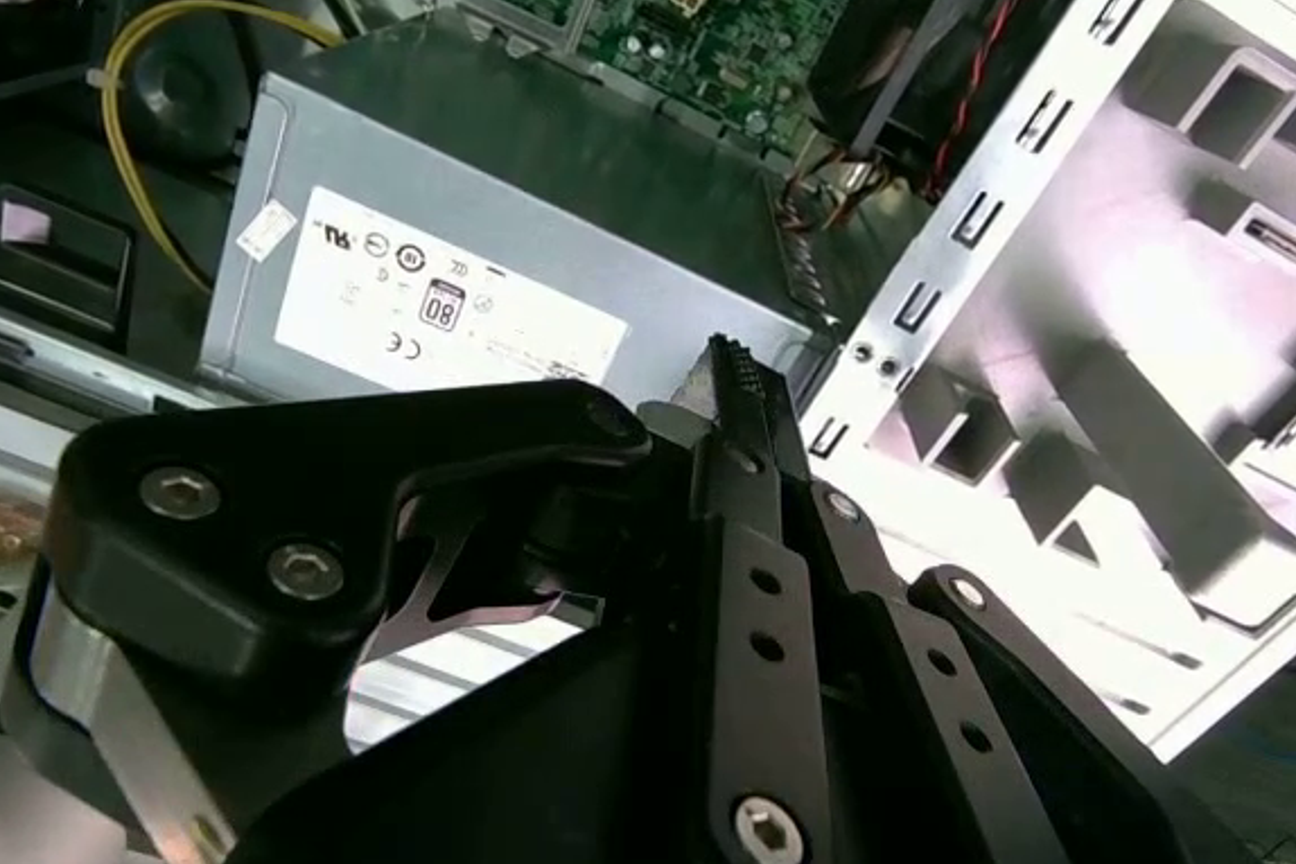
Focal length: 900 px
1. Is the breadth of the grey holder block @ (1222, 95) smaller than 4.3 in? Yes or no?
yes
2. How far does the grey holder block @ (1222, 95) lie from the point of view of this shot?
30.6 cm
